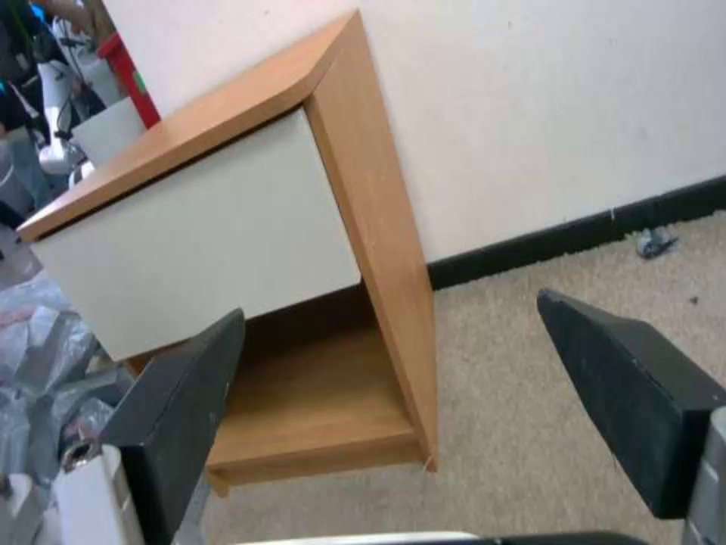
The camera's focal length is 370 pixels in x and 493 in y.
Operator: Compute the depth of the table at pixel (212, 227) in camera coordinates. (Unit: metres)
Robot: 0.393
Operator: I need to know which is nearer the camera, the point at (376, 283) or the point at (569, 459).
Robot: point at (376, 283)
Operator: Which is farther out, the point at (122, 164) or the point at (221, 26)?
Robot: point at (221, 26)
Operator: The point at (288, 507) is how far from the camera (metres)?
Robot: 0.600
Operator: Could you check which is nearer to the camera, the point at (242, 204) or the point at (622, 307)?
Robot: point at (242, 204)
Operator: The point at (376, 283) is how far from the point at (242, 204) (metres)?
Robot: 0.157
